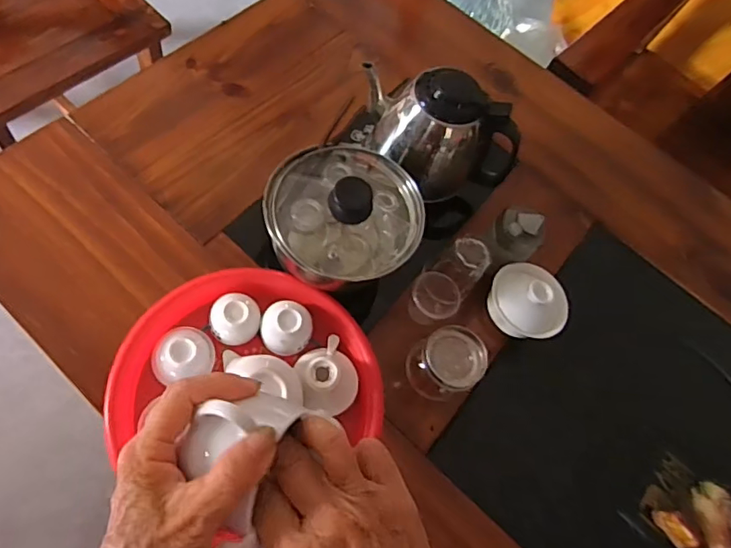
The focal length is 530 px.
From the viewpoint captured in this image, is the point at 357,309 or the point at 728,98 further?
the point at 728,98

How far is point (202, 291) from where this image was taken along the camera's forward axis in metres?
0.526

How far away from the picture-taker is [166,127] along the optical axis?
63.7cm

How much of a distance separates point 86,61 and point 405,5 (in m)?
0.698

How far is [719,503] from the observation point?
22.58 inches

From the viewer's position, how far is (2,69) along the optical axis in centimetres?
100.7

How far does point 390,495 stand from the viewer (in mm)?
295

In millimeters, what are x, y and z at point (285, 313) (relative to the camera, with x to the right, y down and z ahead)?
(-84, 39, 536)

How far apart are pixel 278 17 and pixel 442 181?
367 mm

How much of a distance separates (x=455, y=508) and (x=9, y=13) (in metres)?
1.269

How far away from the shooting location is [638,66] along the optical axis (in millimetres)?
1384

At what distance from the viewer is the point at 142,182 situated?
1.973 feet

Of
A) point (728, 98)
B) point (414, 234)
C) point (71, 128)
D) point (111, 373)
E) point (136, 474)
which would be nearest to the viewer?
point (136, 474)

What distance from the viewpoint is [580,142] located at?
0.823 meters

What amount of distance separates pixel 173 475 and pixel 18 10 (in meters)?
1.221

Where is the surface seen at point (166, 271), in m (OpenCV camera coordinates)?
(-0.220, -0.004, 0.562)

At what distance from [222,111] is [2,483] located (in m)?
0.909

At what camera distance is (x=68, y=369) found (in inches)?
19.63

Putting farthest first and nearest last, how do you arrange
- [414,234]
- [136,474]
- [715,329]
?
[715,329] > [414,234] > [136,474]

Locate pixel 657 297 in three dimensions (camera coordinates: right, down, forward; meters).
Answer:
(0.389, 0.028, 0.767)

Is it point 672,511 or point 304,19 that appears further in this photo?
point 304,19

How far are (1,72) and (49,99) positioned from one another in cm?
12.8

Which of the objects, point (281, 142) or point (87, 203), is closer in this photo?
point (87, 203)
